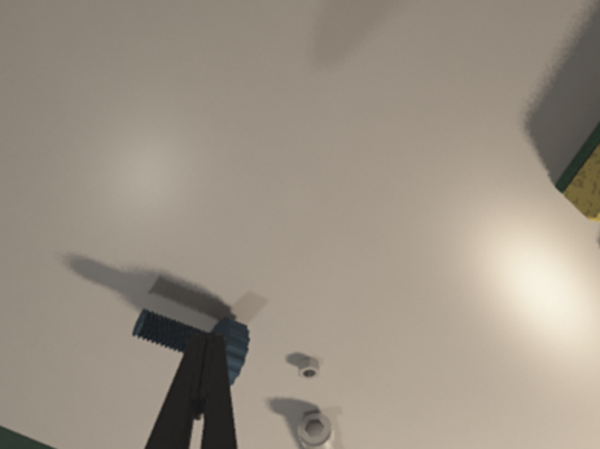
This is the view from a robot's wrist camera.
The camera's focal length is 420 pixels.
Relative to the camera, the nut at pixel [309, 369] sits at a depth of 10.7 in.
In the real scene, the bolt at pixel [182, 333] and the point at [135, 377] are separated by 3.4 in, point to point.
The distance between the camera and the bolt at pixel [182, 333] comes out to 8.8 in.
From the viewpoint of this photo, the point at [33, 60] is 6.1 in away.
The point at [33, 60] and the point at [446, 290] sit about 9.0 in from each other.
